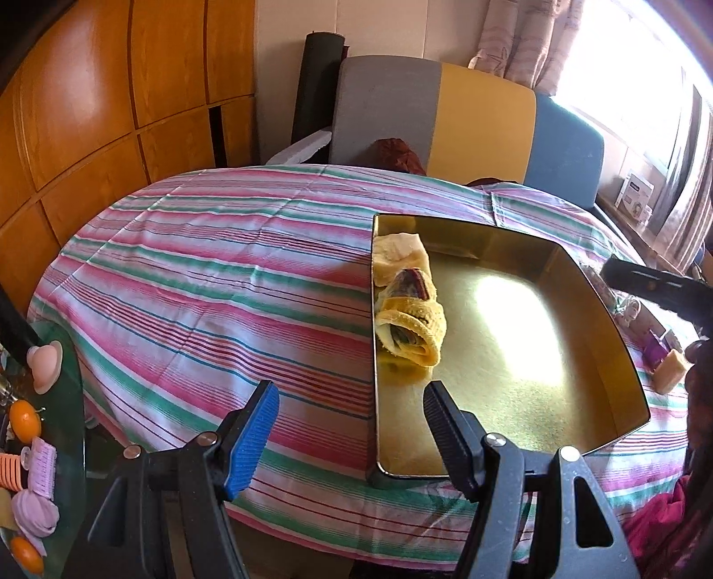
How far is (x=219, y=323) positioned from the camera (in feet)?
0.803

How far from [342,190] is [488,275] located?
286 mm

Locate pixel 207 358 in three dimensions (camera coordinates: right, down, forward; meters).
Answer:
(-0.128, 0.044, 0.218)

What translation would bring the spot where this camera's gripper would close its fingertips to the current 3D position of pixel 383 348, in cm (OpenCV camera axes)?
(2.9, -0.1, 10.6)

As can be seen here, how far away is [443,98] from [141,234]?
3.232 ft

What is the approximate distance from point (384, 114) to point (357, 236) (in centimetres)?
75.8

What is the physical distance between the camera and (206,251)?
1.065 feet

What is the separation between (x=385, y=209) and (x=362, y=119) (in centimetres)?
68.3

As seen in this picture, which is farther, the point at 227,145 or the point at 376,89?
the point at 227,145

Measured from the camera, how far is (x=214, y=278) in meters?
0.289

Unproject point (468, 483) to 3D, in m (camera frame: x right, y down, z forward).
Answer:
(0.034, 0.051, 0.062)

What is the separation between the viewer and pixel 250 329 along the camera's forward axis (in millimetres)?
244

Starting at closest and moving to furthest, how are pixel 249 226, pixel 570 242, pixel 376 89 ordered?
1. pixel 249 226
2. pixel 570 242
3. pixel 376 89

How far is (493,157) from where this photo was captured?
2.563ft

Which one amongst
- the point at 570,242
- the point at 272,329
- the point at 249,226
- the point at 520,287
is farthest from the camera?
the point at 570,242

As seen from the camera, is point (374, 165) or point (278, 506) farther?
point (374, 165)

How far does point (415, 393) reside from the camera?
0.686ft

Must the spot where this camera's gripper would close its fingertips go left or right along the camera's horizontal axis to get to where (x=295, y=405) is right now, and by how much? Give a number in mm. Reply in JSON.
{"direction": "left", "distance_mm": 42}

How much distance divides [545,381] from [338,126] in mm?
1020

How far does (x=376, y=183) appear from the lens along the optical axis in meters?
0.469

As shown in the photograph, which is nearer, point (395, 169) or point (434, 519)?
point (434, 519)

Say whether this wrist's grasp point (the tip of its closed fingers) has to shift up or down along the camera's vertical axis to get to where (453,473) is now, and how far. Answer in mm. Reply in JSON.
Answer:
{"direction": "down", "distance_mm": 19}

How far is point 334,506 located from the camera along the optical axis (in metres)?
0.148

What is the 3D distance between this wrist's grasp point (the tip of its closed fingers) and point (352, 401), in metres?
0.080

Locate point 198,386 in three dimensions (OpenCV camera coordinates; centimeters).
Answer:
(-12.9, 6.5, 19.8)

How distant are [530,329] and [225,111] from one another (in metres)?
1.256

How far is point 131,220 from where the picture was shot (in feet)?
1.317
